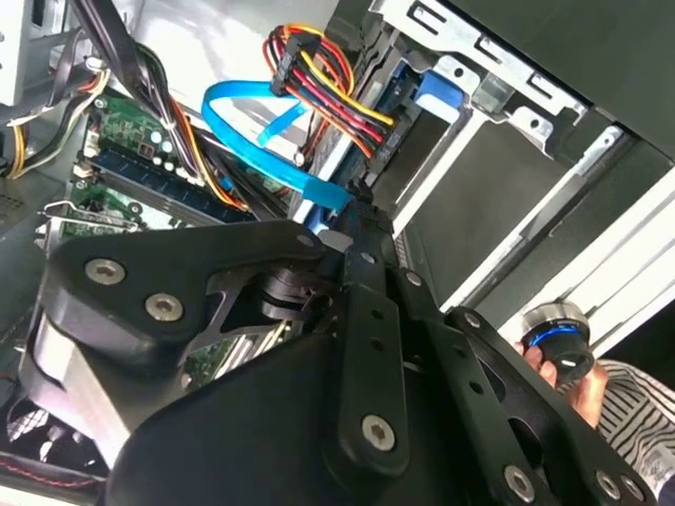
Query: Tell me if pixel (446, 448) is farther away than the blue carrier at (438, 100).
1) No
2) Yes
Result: 1) No
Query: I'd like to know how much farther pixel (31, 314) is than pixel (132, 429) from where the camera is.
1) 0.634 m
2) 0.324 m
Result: 2) 0.324 m
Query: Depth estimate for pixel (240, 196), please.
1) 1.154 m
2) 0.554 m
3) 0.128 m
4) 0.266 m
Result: 4) 0.266 m
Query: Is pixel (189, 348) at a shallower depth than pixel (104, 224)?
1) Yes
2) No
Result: 1) Yes
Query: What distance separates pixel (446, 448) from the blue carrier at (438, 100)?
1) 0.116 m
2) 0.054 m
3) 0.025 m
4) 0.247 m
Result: 1) 0.116 m
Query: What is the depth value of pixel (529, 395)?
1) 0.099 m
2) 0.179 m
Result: 1) 0.099 m
